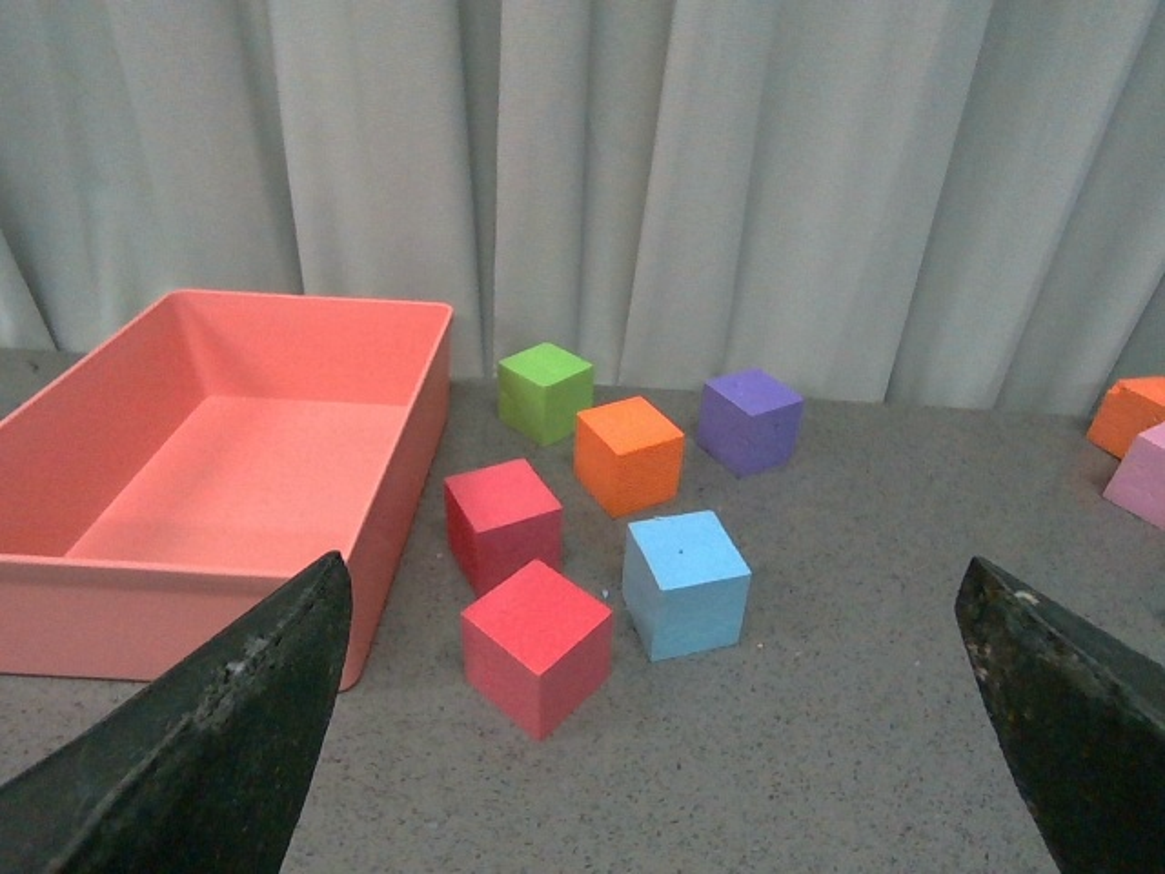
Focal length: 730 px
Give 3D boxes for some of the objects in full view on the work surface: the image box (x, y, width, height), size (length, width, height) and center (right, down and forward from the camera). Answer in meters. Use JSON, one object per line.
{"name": "pink cube", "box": [462, 561, 151, 178], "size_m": [0.062, 0.059, 0.059], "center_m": [-0.025, 0.121, 0.399]}
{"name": "light blue cube", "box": [623, 510, 129, 151], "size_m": [0.061, 0.056, 0.064], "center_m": [0.059, 0.095, 0.444]}

